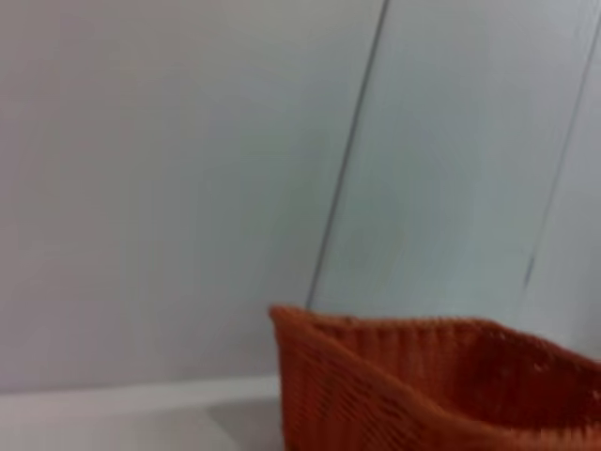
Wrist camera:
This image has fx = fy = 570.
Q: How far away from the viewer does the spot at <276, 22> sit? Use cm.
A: Around 48.3 cm.
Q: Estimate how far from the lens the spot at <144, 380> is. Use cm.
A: Around 50.5 cm.
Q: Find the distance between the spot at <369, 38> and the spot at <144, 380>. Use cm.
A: Around 37.2 cm.
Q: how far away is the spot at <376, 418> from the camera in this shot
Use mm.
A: Around 371 mm.
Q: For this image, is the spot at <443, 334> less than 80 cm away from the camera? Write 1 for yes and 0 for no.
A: 1
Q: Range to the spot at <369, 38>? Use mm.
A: Around 537 mm.
